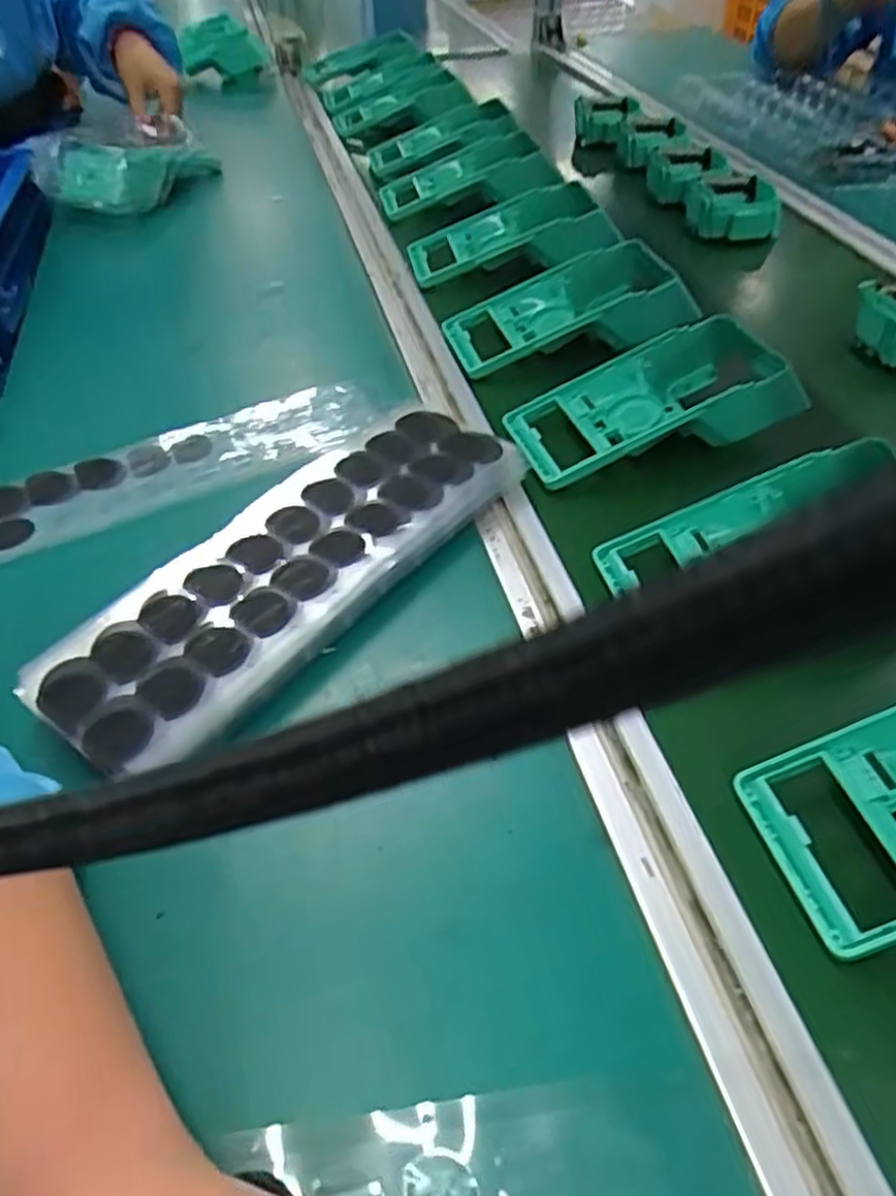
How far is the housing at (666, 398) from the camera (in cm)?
50.8
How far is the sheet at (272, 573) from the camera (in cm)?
41.7
